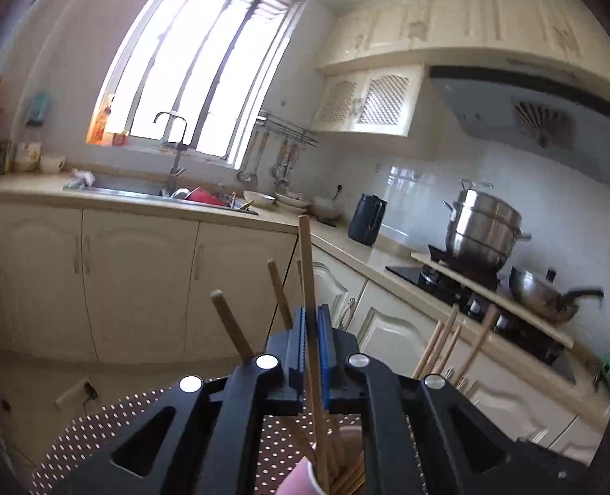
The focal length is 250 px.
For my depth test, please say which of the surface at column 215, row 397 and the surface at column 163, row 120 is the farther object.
the surface at column 163, row 120

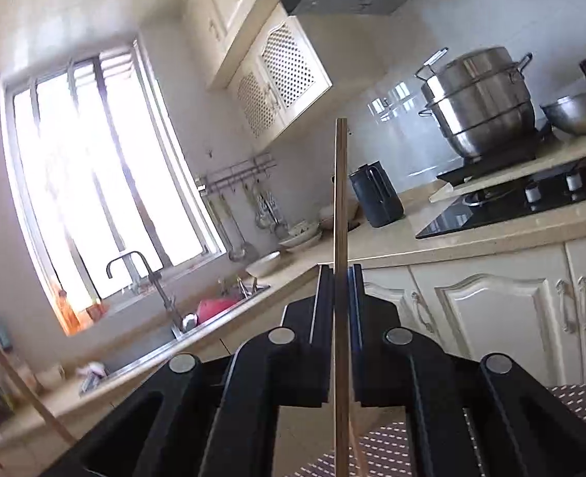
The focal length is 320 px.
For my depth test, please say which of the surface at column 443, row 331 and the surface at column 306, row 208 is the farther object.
the surface at column 306, row 208

